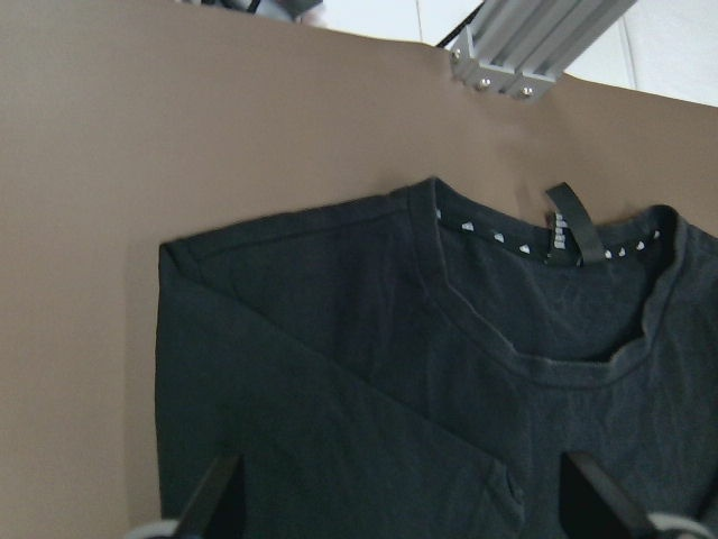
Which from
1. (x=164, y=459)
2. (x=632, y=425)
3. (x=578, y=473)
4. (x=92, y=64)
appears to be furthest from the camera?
(x=632, y=425)

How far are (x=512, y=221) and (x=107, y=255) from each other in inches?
9.60

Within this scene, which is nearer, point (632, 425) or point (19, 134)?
point (19, 134)

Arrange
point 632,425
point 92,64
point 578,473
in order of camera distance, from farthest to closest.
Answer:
point 632,425 → point 92,64 → point 578,473

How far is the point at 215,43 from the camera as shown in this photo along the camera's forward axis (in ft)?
1.035

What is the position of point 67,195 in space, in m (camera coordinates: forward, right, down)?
(0.261, -0.146, -0.038)

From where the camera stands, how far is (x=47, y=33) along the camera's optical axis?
0.936 feet

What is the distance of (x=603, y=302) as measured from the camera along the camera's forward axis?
14.23 inches

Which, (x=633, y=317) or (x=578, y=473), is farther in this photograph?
(x=633, y=317)

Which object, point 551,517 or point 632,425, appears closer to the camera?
point 551,517

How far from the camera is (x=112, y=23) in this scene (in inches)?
11.82

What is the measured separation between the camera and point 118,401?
0.243m

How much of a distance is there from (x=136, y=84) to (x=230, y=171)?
71mm

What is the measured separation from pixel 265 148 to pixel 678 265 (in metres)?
0.301

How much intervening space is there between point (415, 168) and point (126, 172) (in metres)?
0.171

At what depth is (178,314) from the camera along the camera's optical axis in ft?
0.857

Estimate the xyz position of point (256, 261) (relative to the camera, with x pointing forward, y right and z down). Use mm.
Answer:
(283, -56, -6)

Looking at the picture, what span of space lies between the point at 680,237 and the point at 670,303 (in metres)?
0.049

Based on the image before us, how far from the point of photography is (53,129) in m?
0.268

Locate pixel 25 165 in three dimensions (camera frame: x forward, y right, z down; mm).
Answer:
(258, -166, -53)

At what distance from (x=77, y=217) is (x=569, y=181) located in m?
0.316

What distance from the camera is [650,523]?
10.3cm

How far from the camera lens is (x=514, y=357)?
1.066 ft
